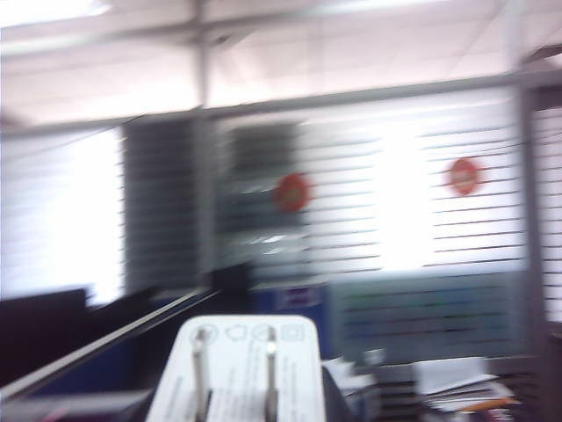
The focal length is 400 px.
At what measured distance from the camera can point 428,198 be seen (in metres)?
1.84

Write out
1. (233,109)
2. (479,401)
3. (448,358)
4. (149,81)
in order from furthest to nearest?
(149,81) > (233,109) > (448,358) > (479,401)

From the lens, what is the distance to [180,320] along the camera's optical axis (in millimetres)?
1124

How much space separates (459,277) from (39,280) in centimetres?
202.7

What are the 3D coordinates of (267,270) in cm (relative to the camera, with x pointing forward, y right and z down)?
(190.8, -10.1, 27.9)

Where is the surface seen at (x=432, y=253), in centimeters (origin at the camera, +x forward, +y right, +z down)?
(181.4, 65.4, 18.8)

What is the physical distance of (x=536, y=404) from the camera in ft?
5.41

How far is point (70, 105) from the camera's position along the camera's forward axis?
288.4 cm

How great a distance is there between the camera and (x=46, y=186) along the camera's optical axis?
2064 mm

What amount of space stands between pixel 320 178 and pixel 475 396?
1.12 metres

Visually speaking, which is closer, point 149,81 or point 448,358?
point 448,358

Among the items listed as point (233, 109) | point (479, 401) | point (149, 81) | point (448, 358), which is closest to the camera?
point (479, 401)

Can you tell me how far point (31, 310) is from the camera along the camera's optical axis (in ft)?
3.62

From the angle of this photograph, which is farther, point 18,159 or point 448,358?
point 18,159

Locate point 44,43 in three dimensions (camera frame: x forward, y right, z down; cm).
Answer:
(213.9, -130.7, -90.3)

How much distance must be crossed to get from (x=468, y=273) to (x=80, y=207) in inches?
74.88

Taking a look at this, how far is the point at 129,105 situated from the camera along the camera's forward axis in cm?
282.7

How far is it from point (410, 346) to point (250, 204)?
984 mm

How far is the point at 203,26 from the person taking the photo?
6.609 feet

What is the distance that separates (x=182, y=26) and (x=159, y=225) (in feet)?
3.30

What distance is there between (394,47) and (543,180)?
115.0cm

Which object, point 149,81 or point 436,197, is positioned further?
point 149,81

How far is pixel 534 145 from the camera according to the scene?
1.77 m
